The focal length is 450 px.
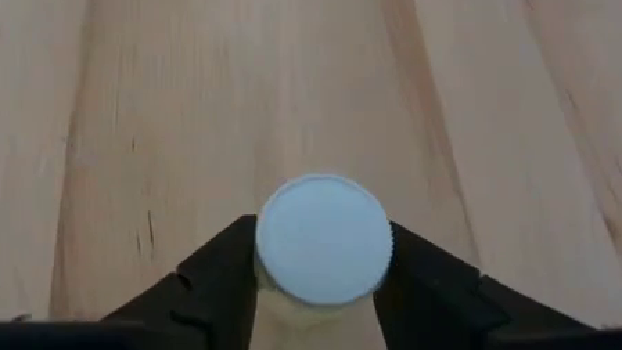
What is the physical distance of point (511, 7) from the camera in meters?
0.195

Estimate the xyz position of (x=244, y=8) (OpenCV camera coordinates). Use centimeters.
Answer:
(-2.8, -6.9, 18.3)

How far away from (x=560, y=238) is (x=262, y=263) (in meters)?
0.118

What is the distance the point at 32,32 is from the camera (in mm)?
171

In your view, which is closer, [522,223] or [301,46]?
[522,223]

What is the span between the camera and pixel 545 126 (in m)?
0.174

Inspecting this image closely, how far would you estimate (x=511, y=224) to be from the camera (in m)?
0.157

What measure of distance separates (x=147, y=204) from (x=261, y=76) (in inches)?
2.52

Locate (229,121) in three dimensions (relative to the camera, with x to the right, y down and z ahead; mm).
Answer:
(-30, -20, 163)

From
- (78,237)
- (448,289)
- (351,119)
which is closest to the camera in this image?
(448,289)

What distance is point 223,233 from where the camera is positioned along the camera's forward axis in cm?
9.4

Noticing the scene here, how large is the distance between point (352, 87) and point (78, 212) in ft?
0.355

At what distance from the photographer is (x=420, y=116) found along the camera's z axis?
17.1cm

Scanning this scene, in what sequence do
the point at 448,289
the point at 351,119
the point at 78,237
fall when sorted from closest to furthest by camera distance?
the point at 448,289 → the point at 78,237 → the point at 351,119

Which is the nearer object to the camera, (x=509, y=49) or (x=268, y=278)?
(x=268, y=278)

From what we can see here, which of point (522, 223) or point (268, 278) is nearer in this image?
point (268, 278)

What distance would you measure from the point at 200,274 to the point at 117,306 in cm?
7.9

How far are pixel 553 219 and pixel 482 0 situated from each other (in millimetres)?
97

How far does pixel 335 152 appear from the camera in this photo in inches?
6.37

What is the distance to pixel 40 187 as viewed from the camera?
5.80 inches

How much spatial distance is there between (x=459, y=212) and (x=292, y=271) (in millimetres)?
92

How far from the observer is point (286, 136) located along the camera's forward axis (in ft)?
0.533

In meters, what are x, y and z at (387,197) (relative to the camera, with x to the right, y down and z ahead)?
(0.026, 0.008, 0.157)
